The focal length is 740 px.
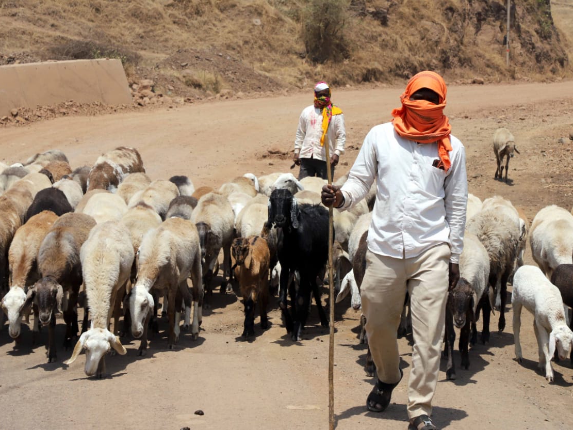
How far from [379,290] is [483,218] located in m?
4.89

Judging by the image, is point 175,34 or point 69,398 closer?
point 69,398

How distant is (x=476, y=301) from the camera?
774cm

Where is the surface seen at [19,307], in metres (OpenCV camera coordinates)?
(-2.84, 0.99, 7.83)

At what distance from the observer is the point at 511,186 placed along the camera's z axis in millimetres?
16250

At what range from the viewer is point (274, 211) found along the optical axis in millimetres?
8273

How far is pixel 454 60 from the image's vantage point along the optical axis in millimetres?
35671

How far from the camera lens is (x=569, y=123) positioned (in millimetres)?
21108

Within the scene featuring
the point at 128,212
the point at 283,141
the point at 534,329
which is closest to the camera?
the point at 534,329

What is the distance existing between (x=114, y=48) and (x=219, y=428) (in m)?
23.9

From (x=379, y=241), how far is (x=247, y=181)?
25.6 ft

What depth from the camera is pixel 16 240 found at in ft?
28.6

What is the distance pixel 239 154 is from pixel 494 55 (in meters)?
22.3

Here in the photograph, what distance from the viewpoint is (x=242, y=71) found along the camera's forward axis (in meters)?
28.8

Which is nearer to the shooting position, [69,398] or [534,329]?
[69,398]

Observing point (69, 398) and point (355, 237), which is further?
point (355, 237)

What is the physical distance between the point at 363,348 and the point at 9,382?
3.62m

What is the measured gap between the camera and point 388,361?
5.37 meters

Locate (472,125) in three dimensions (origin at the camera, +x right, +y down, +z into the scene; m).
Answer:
(5.41, -2.62, 21.63)

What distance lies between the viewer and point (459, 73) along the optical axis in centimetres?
3511

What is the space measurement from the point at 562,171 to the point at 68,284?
12.3m

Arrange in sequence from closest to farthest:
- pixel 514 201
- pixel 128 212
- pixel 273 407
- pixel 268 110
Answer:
pixel 273 407 < pixel 128 212 < pixel 514 201 < pixel 268 110

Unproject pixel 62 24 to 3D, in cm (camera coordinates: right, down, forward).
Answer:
(-914, -777, 3007)
